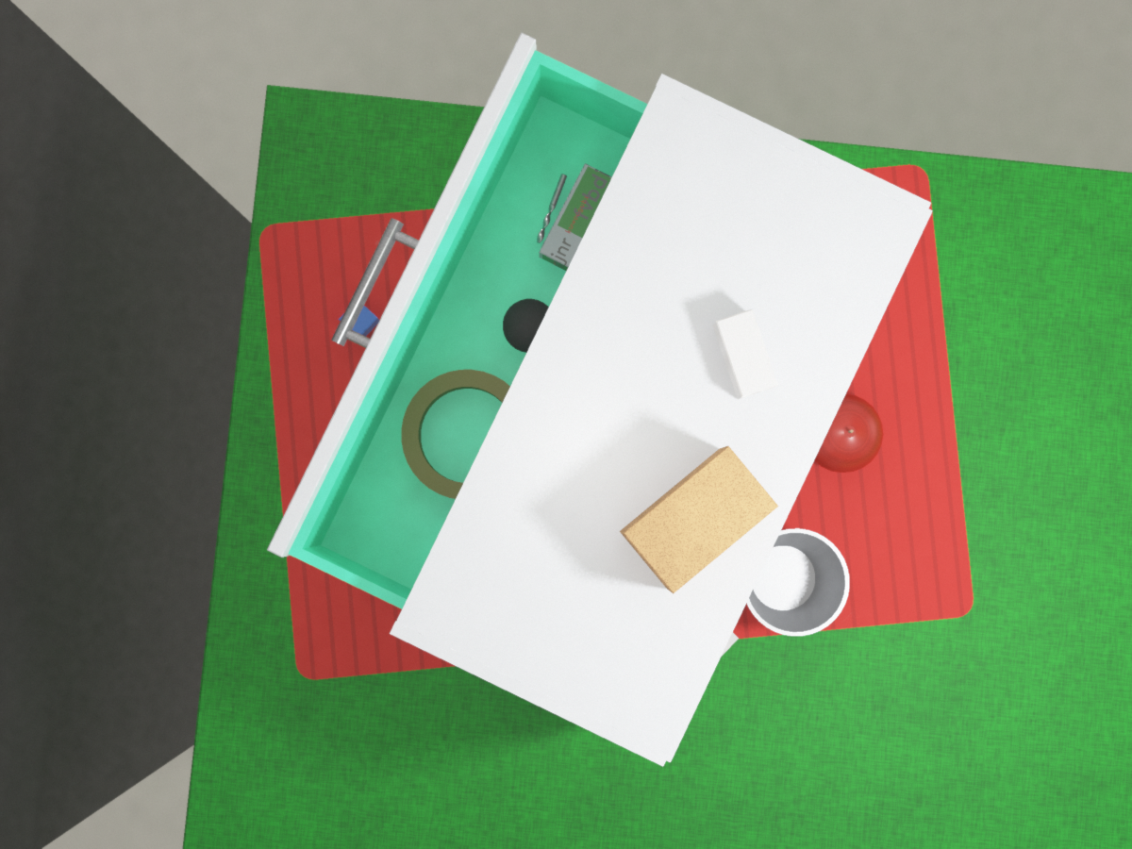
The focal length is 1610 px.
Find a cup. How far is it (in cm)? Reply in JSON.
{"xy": [800, 584], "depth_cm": 142.9}
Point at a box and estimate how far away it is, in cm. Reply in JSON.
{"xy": [699, 519], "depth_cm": 110.1}
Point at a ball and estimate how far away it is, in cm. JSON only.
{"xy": [524, 323], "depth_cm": 125.5}
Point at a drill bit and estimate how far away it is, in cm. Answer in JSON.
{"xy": [552, 206], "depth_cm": 129.8}
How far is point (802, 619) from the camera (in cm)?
139.0
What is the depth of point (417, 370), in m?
1.29
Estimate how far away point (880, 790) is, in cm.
142.6
